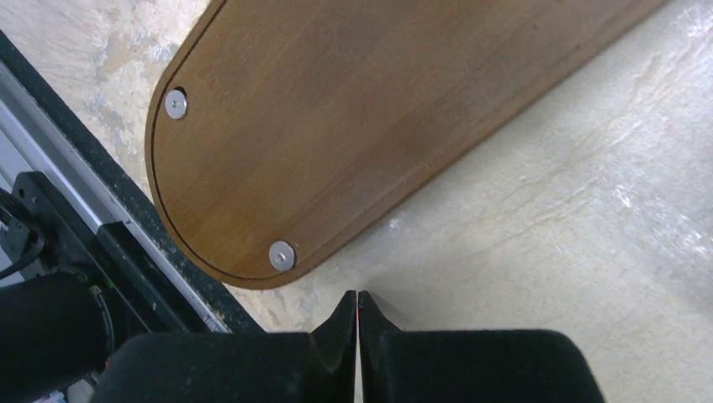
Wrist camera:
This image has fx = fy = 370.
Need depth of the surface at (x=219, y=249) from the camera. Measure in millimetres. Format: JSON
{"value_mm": 156}
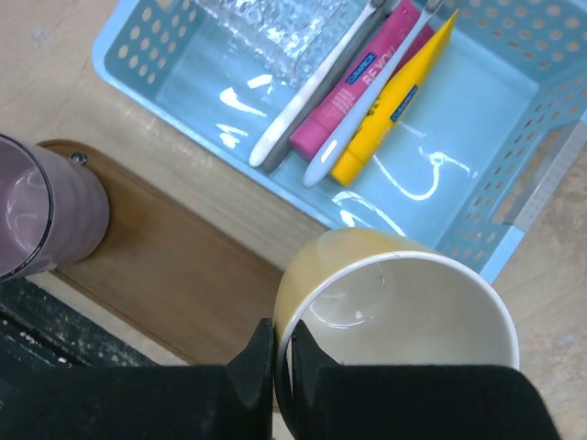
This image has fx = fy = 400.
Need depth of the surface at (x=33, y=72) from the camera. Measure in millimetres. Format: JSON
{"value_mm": 335}
